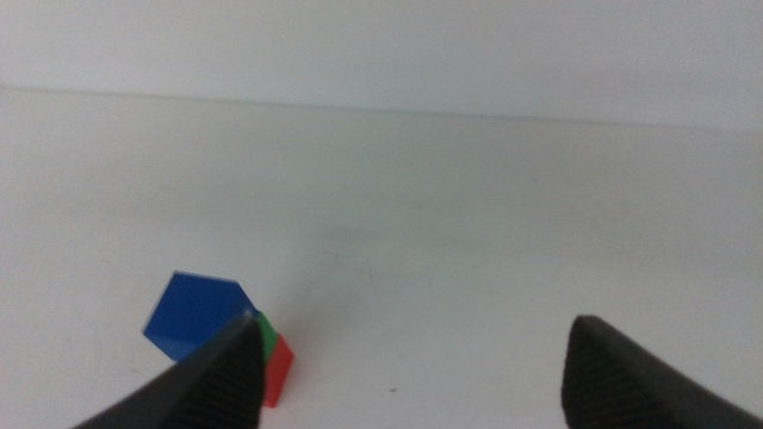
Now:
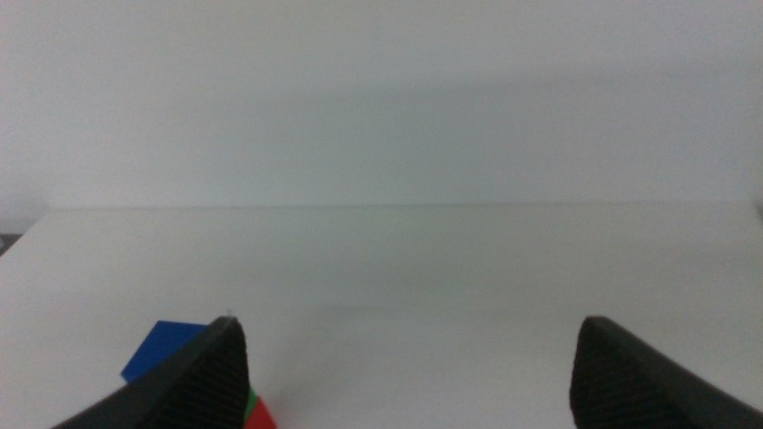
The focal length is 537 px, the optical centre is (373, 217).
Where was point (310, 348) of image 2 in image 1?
[324, 275]
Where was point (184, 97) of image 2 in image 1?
out of view
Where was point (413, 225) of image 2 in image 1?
[427, 142]
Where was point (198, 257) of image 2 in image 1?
[194, 164]
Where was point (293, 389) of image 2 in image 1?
[310, 318]
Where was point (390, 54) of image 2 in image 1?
out of view
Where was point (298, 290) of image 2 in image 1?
[307, 209]
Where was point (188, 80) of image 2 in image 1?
out of view
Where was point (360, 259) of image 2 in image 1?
[372, 177]
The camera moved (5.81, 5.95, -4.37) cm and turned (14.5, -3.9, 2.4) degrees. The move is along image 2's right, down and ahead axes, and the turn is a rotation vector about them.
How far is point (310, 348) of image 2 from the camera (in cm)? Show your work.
Match in image 1: (324, 275)
Lens distortion: small
Corrected for the turn = (324, 275) rotated by (-14.5, 3.9, -2.4) degrees = (365, 420)
Shift in y = 420 - 348 = 72 px
Pixels from centre = 420 - 217 = 203 px
Depth = (focal length * move down - pixels from centre * move ahead) / shift = (537 * 5.95 - 203 * (-4.37)) / 72 = (3195.15 - (-887.11)) / 72 = 4082.26 / 72 = 56.7 cm
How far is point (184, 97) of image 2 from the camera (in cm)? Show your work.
Match in image 1: out of view, so can't triangulate
Depth ~ 68.5 cm
